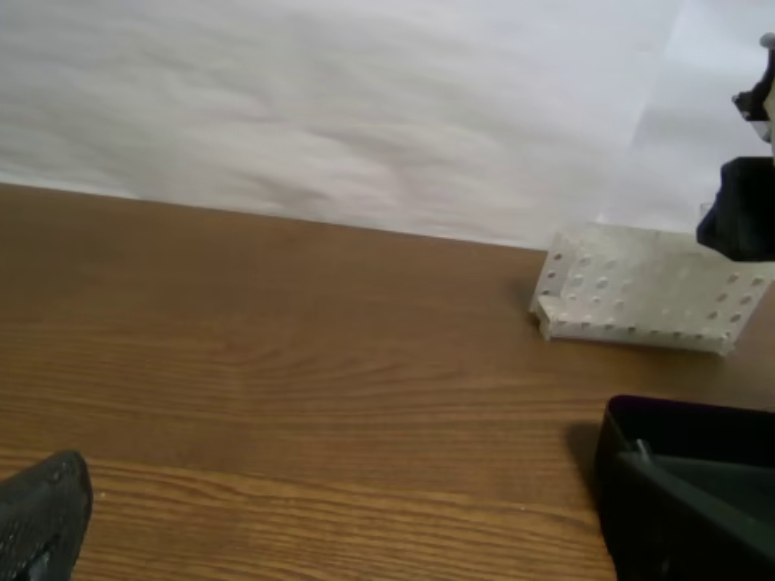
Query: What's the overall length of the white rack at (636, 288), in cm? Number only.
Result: 18.8
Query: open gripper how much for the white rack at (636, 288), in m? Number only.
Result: 0.103
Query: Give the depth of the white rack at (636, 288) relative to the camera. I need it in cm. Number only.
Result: 45.1
